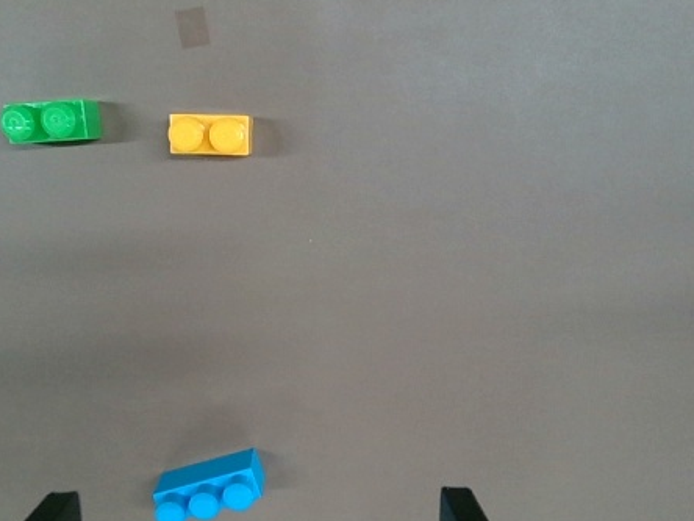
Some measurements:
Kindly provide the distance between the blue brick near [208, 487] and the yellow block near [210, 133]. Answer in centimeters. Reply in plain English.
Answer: In the real scene, the blue brick near [208, 487] and the yellow block near [210, 133] are separated by 31.3 centimeters, point to point.
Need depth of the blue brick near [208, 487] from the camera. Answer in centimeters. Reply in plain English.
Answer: The z-distance from the camera to the blue brick near [208, 487] is 53.7 centimeters.
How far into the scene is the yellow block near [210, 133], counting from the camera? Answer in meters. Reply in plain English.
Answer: The yellow block near [210, 133] is at a depth of 0.465 meters.
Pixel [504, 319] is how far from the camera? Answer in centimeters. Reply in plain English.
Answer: The camera sees pixel [504, 319] at a depth of 56.1 centimeters.
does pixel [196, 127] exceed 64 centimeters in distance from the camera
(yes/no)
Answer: No.
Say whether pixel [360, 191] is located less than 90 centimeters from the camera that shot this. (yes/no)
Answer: Yes.
